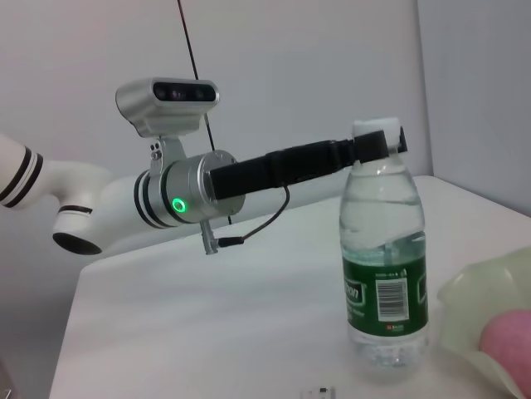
The width across the bottle works out to 2.5 inches.
The bottle appears at a camera distance of 14.7 inches.
